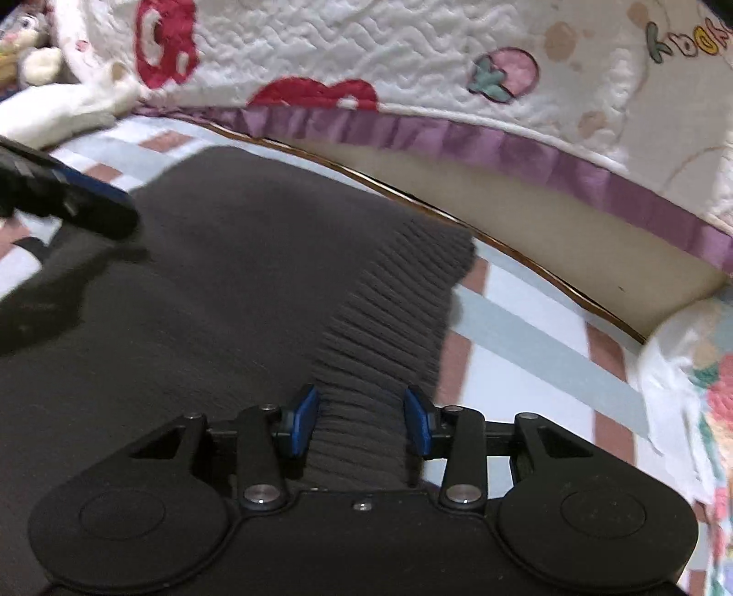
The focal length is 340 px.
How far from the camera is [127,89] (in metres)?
0.361

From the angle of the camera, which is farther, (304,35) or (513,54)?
(304,35)

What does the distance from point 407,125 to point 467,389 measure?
285 mm

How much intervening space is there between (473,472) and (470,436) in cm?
1.9

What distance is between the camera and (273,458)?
0.070 metres

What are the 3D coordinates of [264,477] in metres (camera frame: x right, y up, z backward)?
(-0.019, -0.031, -0.063)

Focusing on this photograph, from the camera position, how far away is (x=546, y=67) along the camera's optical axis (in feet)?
0.766

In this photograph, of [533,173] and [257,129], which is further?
[257,129]

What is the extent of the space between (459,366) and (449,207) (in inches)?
8.67

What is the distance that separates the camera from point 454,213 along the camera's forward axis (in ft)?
1.264

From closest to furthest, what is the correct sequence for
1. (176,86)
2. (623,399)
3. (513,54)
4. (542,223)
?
(513,54) → (623,399) → (542,223) → (176,86)

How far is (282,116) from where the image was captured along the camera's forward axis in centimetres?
38.1

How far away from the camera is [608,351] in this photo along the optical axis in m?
0.318

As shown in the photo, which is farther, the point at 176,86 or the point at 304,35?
the point at 176,86

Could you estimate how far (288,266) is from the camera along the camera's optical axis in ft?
0.535

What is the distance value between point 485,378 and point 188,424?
21.5 cm

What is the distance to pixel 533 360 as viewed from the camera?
27.2 centimetres

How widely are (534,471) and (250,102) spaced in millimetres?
496

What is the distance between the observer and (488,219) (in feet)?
1.220

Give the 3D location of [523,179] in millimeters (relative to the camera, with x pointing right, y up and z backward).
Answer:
(174, 154, -318)

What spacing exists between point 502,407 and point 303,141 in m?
0.383

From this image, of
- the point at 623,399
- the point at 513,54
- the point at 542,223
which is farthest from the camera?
the point at 542,223

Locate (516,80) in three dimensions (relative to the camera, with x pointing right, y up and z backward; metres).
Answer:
(0.156, 0.244, -0.257)
